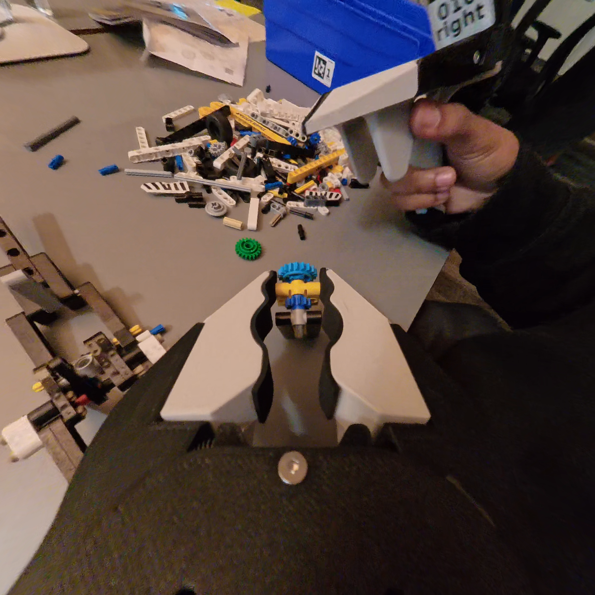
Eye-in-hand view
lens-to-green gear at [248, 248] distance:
0.206 m
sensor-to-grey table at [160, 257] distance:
0.194 m
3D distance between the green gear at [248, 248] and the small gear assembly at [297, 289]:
0.095 m
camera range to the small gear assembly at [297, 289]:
0.128 m
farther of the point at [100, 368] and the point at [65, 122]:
the point at [65, 122]
